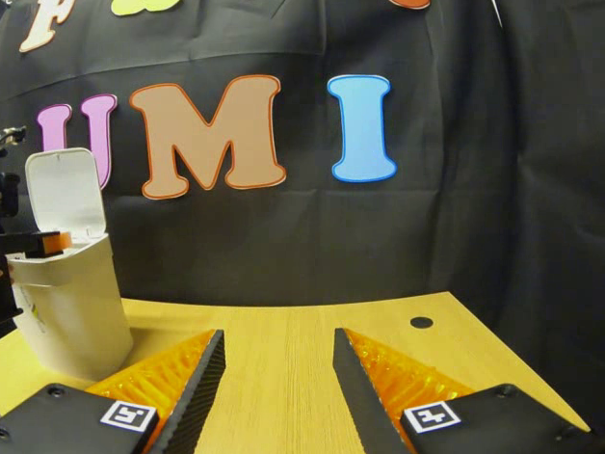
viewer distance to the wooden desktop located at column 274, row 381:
481 mm
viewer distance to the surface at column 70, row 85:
623 mm
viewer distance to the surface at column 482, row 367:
455 mm
